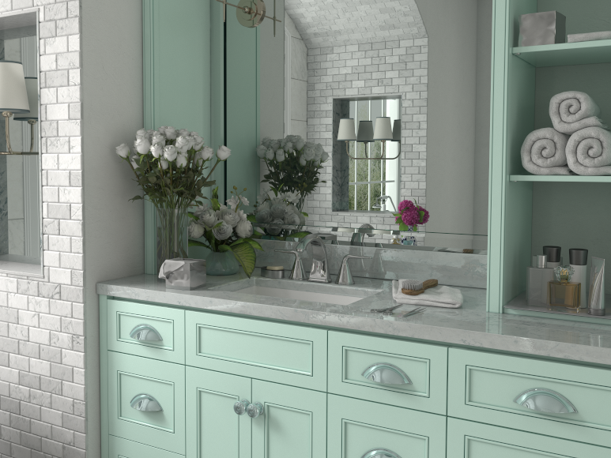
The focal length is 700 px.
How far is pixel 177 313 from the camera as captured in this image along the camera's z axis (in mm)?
2642

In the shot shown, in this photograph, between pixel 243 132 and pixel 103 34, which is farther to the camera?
pixel 243 132

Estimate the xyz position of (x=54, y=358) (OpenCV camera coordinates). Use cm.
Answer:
(-104, 54, 288)

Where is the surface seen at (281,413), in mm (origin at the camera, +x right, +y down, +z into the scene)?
(-84, 641, 2457)

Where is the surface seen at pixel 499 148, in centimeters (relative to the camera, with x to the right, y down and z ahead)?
(63, -26, 230)

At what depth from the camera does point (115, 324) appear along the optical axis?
2805 millimetres

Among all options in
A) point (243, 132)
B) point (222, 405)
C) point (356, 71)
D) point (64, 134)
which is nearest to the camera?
point (222, 405)

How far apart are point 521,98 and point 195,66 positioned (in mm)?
1511

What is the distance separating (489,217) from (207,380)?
1167mm

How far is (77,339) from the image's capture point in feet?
9.21

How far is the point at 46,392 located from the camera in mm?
2923

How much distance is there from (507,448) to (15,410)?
2.08 metres

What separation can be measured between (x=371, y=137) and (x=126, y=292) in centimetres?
120

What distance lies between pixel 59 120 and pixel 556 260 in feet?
6.38

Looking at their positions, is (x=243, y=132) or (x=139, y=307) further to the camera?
(x=243, y=132)

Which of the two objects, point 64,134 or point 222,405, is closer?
point 222,405

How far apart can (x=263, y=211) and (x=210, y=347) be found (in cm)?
87

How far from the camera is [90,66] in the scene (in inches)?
108

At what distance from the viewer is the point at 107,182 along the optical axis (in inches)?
113

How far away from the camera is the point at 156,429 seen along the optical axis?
2.74m

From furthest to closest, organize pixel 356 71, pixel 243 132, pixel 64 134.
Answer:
pixel 243 132, pixel 356 71, pixel 64 134

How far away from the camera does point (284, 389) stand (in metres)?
2.44

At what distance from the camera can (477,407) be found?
2.12 metres
